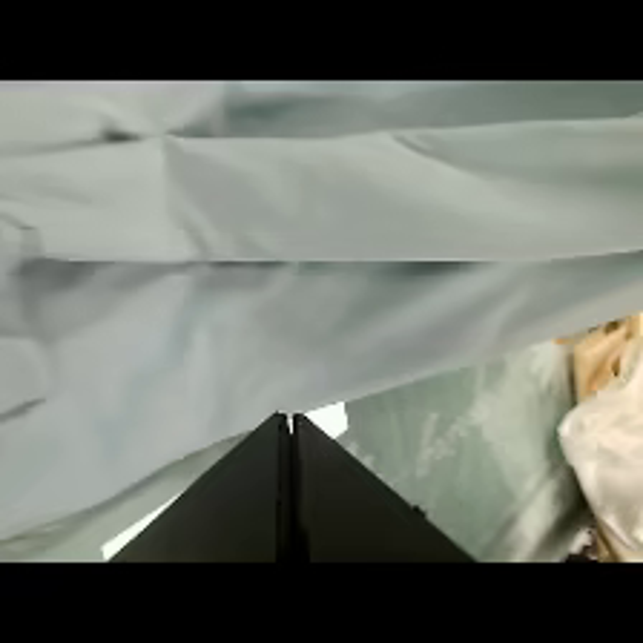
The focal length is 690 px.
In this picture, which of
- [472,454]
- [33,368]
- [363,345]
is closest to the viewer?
[33,368]

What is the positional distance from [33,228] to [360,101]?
201 mm

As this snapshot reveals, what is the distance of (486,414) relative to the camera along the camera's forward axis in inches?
20.27

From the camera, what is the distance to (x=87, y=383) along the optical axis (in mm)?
278

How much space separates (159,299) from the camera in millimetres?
300

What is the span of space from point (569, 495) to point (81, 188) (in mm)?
533

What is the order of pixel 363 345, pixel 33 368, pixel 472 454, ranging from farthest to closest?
1. pixel 472 454
2. pixel 363 345
3. pixel 33 368

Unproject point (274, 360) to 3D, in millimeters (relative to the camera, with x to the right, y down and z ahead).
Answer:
(-13, 14, 352)

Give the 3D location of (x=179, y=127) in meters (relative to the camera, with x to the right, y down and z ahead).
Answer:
(-0.052, -0.090, 0.301)

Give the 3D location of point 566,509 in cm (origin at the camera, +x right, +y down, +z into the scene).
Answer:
(24.5, 16.2, 63.3)

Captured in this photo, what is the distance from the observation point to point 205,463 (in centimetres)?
32.4

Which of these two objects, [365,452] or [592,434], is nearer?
[365,452]

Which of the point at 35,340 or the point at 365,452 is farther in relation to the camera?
the point at 365,452

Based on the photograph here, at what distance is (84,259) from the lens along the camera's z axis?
10.80 inches

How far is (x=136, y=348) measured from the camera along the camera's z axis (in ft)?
0.962

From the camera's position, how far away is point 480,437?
512 millimetres

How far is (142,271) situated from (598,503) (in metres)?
0.501

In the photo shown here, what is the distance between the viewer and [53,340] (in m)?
0.267

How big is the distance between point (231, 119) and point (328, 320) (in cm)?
11.9

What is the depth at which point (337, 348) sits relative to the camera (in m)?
0.384

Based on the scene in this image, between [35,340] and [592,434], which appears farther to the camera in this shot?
[592,434]

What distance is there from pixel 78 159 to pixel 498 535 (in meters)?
0.434

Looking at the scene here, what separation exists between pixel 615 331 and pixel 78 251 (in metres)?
0.513
